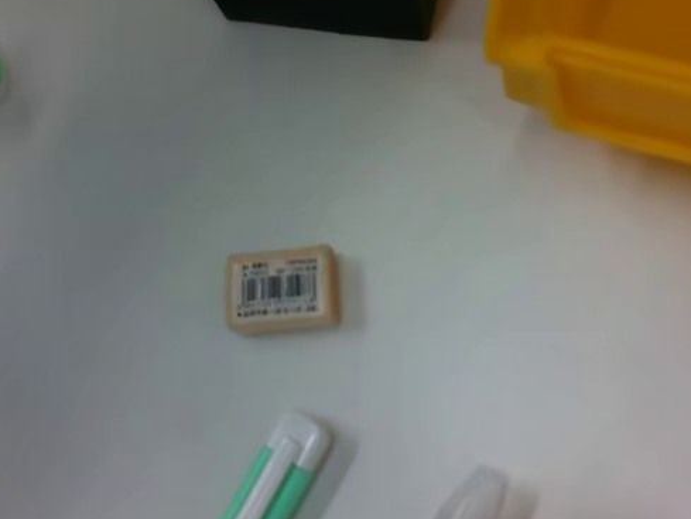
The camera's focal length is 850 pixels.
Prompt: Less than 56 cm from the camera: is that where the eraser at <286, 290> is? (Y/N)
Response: Y

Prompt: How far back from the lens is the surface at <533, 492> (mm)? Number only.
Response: 226

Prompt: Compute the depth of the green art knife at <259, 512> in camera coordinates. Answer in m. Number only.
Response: 0.229

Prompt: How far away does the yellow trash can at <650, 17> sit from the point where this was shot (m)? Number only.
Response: 0.253

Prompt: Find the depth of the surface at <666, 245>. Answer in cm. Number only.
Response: 23.6

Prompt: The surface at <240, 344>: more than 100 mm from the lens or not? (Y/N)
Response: Y

